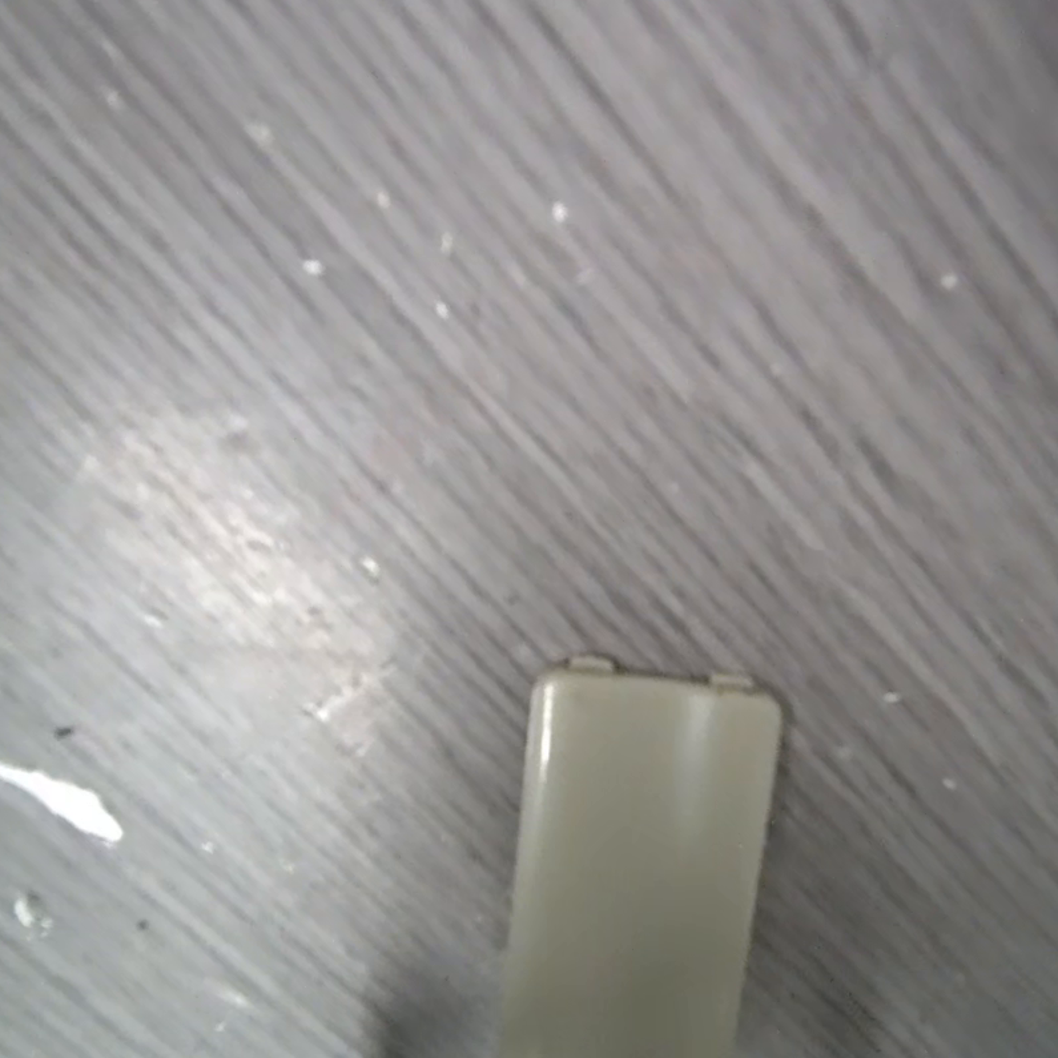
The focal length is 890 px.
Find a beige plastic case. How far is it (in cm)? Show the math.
Location: (652, 755)
Endpoints: (507, 953), (741, 980)
Size in the image = sqrt((741 - 507)^2 + (980 - 953)^2) = 236 px
Real size: about 2.4 cm
Distance from the camera = focal length * real size / size in the image = 890 * 2.4 / 236 = 9.1 cm
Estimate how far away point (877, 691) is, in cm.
8.6
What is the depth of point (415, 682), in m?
0.087
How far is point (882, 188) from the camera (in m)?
0.073
